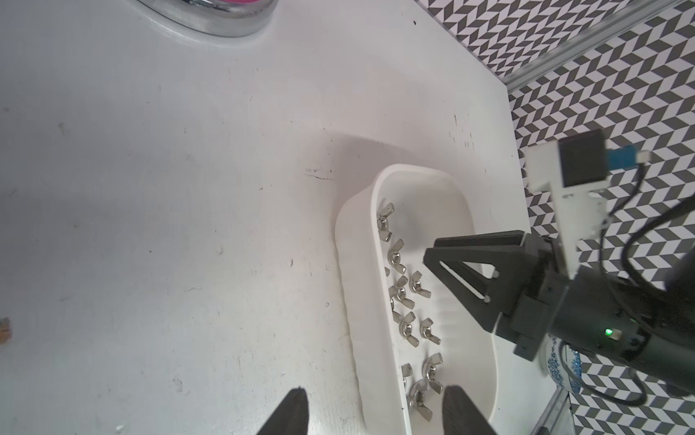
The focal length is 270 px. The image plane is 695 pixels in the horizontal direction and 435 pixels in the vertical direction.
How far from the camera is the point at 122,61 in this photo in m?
0.174

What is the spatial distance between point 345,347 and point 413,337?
8.3 cm

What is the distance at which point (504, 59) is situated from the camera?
611 mm

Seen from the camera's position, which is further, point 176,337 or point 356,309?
point 356,309

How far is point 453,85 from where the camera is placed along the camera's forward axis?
467 mm

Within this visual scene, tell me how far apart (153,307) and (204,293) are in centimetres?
2.7

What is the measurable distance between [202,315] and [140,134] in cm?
11.0

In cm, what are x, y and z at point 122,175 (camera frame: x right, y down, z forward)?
(-12.8, -2.2, 16.2)

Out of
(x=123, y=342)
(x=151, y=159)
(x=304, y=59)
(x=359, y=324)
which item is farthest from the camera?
(x=304, y=59)

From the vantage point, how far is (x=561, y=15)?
535mm

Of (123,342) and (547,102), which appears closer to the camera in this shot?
(123,342)

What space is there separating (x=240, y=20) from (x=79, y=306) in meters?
0.203

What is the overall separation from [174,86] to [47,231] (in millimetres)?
106

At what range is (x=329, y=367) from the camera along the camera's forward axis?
223 millimetres

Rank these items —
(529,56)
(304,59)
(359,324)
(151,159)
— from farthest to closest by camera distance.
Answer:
1. (529,56)
2. (304,59)
3. (359,324)
4. (151,159)

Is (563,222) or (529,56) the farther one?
(529,56)

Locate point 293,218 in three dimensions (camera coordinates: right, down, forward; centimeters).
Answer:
(-4.3, 0.2, 22.6)

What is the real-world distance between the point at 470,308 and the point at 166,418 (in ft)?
0.727

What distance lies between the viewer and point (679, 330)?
16.0cm

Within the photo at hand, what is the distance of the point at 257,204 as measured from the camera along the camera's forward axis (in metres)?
0.210

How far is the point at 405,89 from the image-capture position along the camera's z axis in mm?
369

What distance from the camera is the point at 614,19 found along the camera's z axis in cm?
55.6

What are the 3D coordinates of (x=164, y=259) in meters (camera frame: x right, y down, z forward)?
(-0.110, 0.024, 0.167)
